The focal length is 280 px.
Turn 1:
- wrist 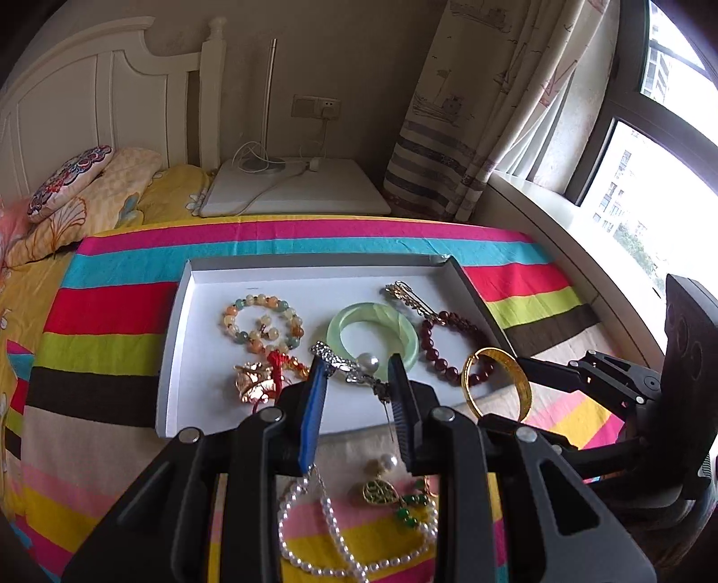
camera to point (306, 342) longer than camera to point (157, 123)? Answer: no
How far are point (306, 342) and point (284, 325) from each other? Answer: That's roughly 2.4 cm.
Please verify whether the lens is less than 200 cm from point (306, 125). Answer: yes
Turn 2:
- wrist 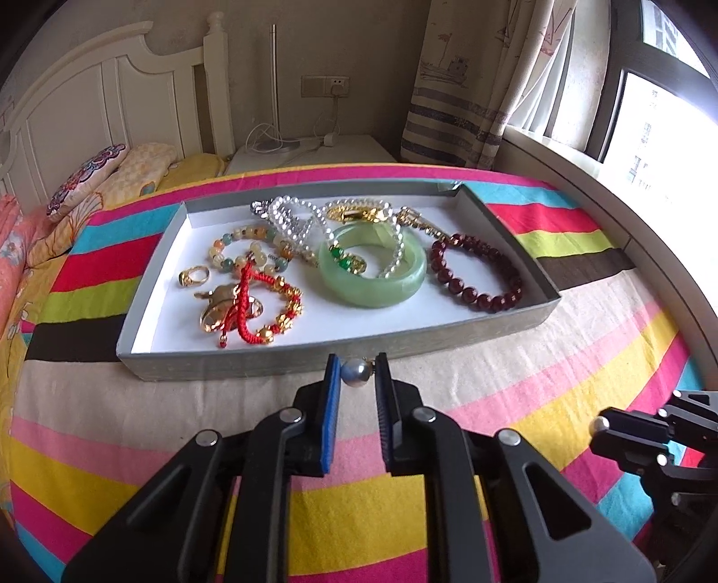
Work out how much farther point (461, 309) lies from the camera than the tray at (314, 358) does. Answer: Point (461, 309) sits 4.9 cm further back.
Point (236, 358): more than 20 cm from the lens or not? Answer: no
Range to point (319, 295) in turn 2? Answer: Somewhere near 18.6 cm.
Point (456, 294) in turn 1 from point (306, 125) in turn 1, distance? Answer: It's about 88.4 cm.
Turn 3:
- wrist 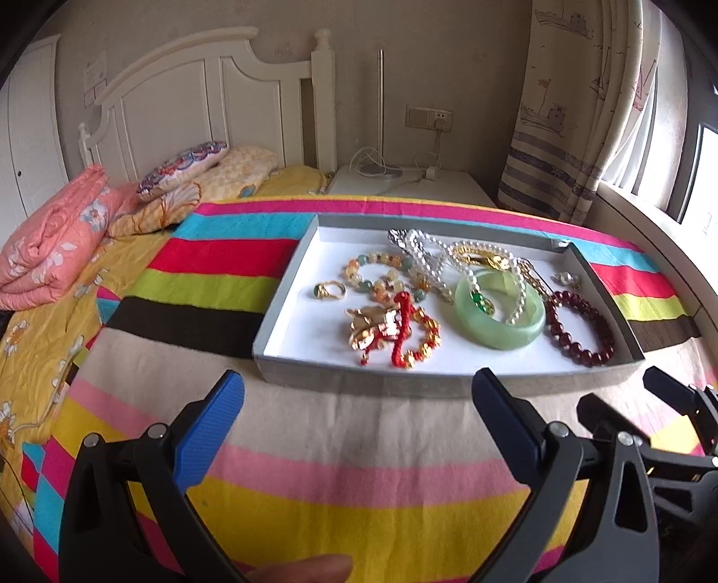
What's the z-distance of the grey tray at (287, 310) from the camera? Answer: The camera is 19.7 cm from the grey tray at (287, 310).
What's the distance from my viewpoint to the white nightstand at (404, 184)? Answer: The white nightstand at (404, 184) sits about 81.2 cm away.
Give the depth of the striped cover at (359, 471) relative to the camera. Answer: Maybe 12.5 cm.
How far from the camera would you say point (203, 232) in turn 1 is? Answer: Around 30.6 cm.
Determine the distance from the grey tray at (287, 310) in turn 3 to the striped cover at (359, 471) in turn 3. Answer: ~12.1 cm
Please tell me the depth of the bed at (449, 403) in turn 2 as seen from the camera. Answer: Maybe 14.1 cm.
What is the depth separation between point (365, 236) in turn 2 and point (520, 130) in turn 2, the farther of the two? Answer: Something like 27.8 cm.
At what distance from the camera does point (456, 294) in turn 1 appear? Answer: Maybe 29.8 cm.
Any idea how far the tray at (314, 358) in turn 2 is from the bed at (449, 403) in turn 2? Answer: Around 7.9 cm, point to point.
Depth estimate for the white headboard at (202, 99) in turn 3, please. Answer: 77.1 cm or so.
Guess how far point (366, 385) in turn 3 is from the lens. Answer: Close to 14.8 cm.
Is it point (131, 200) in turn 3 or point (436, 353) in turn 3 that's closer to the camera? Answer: Point (436, 353) in turn 3 is closer to the camera.
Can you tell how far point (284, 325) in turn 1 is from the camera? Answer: It's 23.2 cm away.
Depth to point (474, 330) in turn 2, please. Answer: I'd say 15.3 cm.
